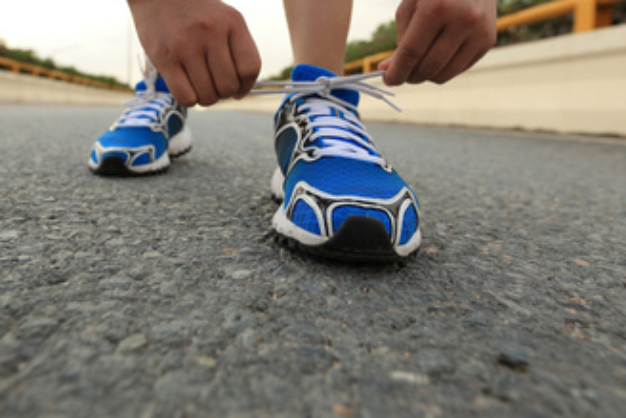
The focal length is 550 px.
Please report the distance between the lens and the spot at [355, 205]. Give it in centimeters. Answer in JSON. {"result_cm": 38.2}
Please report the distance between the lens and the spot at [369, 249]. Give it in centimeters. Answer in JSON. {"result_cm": 36.0}
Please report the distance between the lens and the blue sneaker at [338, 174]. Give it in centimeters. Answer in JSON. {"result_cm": 42.3}
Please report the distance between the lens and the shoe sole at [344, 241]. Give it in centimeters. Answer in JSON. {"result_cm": 36.1}
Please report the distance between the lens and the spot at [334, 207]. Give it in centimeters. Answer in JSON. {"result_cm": 38.1}
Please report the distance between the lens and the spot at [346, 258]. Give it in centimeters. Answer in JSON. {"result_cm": 36.5}
